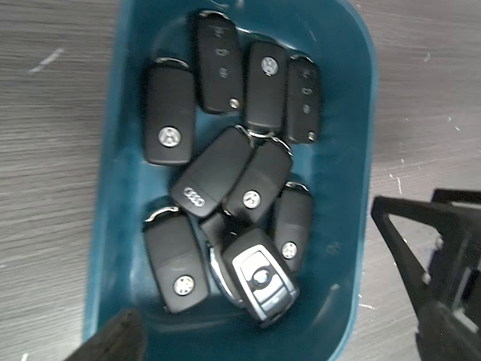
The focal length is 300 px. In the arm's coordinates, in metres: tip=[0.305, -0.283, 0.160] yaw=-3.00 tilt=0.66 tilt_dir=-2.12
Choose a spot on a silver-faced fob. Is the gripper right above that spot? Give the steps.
Silver-faced fob: pixel (264, 276)
Spot straight below the gripper: (197, 242)
Offset right in the image ≈ 0.044 m
Offset up in the image ≈ -0.024 m
Image right, in the arm's axes = (cos(yaw), sin(yaw)) = (cos(-3.00), sin(-3.00)) = (-0.990, -0.141)
Image up, in the arm's axes = (-sin(yaw), cos(yaw)) = (0.141, -0.990)
Move = offset right × image right + offset up × image up = 0.044 × (-0.990, -0.141) + (-0.024) × (0.141, -0.990) = (-0.047, 0.018) m
New position = tip + move = (0.305, -0.283) + (-0.047, 0.018) = (0.258, -0.265) m
Length of the move = √((-0.047)² + 0.018²) = 0.050 m
Lined up (within 0.02 m)? 0.050 ≥ 0.02, so no
